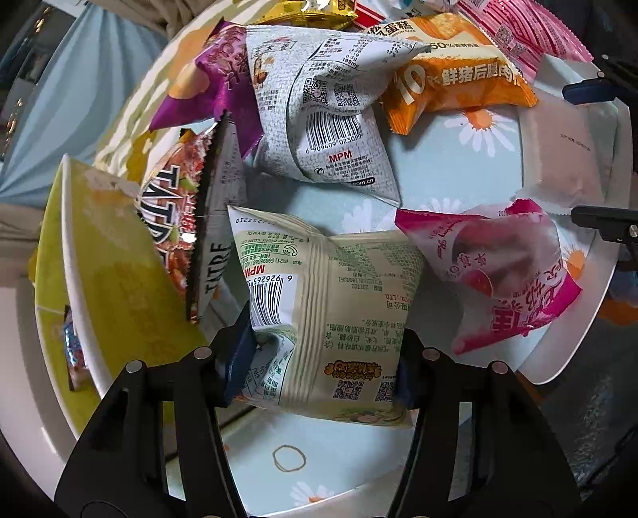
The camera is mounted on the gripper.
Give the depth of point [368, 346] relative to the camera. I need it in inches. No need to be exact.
3

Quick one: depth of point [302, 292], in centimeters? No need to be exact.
8

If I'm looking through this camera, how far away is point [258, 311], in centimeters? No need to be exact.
8

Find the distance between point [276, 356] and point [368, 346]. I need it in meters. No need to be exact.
0.03

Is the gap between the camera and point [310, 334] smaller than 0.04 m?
Nope

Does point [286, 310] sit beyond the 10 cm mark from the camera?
Nope

